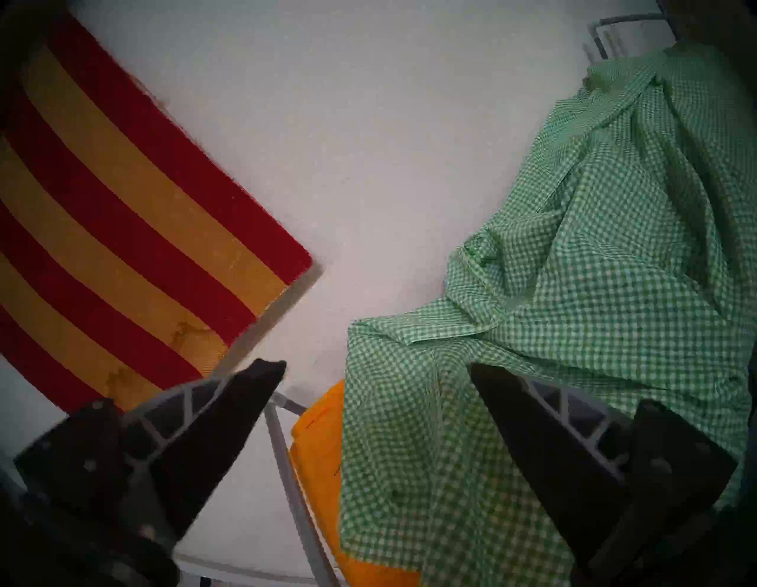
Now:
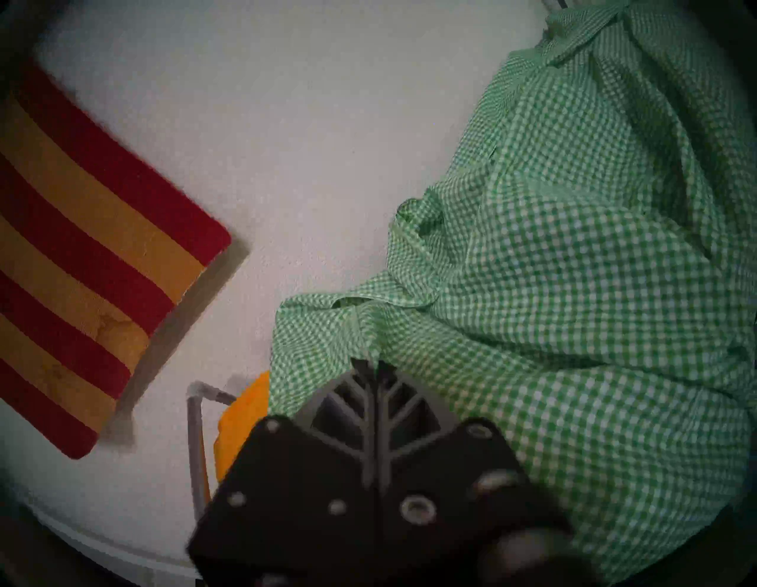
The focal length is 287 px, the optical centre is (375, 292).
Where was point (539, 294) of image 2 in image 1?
[593, 330]
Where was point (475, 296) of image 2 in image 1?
[537, 326]
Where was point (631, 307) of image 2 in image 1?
[662, 344]
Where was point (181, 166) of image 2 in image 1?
[270, 192]
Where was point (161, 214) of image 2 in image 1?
[250, 235]
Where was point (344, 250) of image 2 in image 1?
[401, 274]
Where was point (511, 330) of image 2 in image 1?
[571, 357]
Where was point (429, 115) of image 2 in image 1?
[482, 157]
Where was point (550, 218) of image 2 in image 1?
[608, 273]
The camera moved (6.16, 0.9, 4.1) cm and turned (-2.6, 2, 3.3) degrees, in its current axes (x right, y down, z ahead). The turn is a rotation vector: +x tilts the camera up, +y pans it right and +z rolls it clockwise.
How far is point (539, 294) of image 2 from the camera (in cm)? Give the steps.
In image 1: (593, 330)
Lens distortion: too large to triangulate
Estimated depth ≈ 15.8 cm
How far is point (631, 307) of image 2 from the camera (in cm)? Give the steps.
In image 1: (662, 344)
Lens distortion: too large to triangulate
Estimated depth ≈ 11.4 cm
